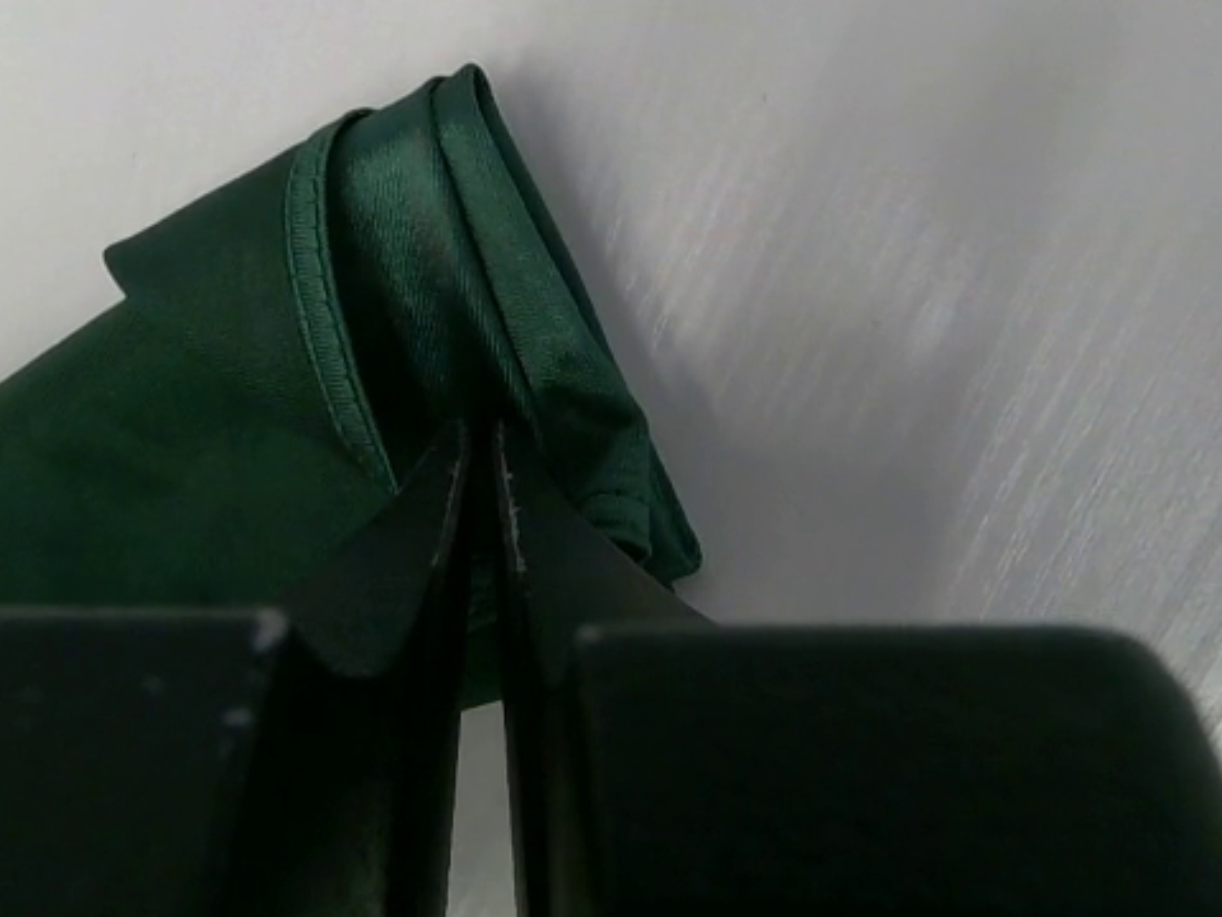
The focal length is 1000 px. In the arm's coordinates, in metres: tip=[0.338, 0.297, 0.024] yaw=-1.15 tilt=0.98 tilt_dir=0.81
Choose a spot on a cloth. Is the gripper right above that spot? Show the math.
Cloth: pixel (370, 291)
Going straight down, the gripper lands at: (476, 450)
Error right in the image ≈ -0.014 m
Error up in the image ≈ 0.024 m
Image right, in the arm's axes = (cos(yaw), sin(yaw)) = (cos(-1.15), sin(-1.15)) = (0.408, -0.913)
Image up, in the arm's axes = (-sin(yaw), cos(yaw)) = (0.913, 0.408)
Move = error right × image right + error up × image up = -0.014 × (0.408, -0.913) + 0.024 × (0.913, 0.408) = (0.016, 0.023) m
Goal = tip + move = (0.338, 0.297) + (0.016, 0.023) = (0.354, 0.320) m
Distance to move = √(0.016² + 0.023²) = 0.028 m
Lined up (within 0.02 m)? 0.028 ≥ 0.02, so no
